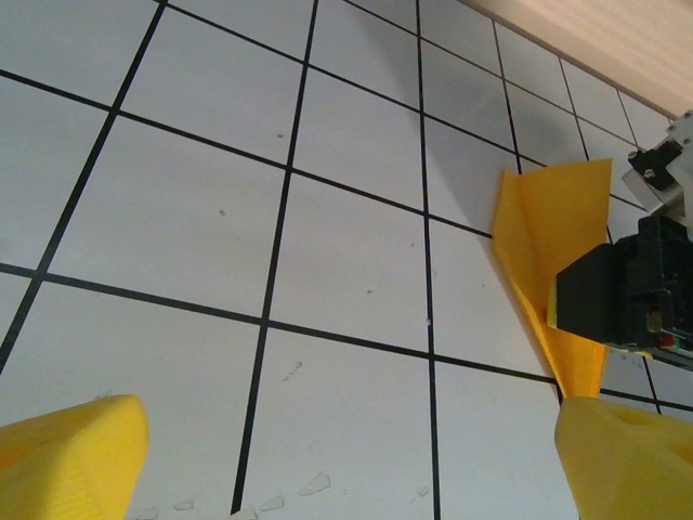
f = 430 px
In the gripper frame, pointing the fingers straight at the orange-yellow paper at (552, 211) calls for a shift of 6.1 inches to the right and 1.4 inches down.
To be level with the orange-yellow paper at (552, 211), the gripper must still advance 9.4 inches.
